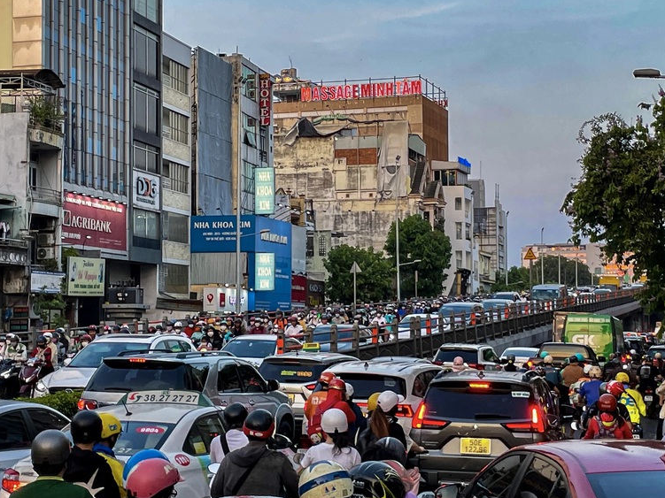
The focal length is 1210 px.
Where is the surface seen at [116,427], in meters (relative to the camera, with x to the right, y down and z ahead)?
(-1.46, 1.21, 8.12)

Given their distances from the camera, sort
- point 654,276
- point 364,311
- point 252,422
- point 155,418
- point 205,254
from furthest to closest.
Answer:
1. point 205,254
2. point 364,311
3. point 654,276
4. point 155,418
5. point 252,422

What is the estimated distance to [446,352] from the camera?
92.2ft

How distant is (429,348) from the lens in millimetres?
41963

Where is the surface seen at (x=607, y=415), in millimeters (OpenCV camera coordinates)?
(2595, 1574, 11349)

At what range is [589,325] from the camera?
39.8 m

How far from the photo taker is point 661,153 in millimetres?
25557

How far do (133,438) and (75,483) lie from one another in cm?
502

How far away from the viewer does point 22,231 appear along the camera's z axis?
52170 millimetres

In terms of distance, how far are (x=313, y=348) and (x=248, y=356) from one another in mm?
5454

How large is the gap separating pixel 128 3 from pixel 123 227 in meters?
13.2

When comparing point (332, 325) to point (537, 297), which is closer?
point (332, 325)

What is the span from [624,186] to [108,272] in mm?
44755

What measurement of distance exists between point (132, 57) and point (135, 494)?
217ft

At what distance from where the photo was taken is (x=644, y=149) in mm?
26326

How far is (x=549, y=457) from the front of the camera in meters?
7.04

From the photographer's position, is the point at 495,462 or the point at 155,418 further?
the point at 155,418

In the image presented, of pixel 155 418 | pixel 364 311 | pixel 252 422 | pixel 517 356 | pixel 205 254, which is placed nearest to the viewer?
pixel 252 422

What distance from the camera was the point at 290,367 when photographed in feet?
66.2

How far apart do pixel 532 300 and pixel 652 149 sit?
150 feet

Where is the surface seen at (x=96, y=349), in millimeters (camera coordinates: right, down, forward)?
(-4454, 1903, 22724)

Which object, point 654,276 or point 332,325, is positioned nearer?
point 654,276

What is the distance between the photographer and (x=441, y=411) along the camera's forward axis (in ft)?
44.7
